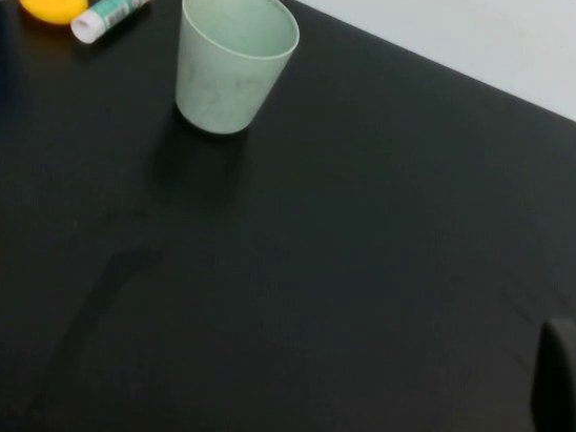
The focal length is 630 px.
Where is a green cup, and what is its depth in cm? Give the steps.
Location: (231, 57)
Edge pixels: (178, 53), (287, 61)
Size in the image = √((287 - 178)² + (61 - 53)²) = 109 px
True size ≈ 7.3 cm
Distance = focal length × true size / size in the image = 630 × 7.3 / 109 = 42.2 cm
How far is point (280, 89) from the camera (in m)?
0.52
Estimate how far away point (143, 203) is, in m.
0.40
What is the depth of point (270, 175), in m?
0.46
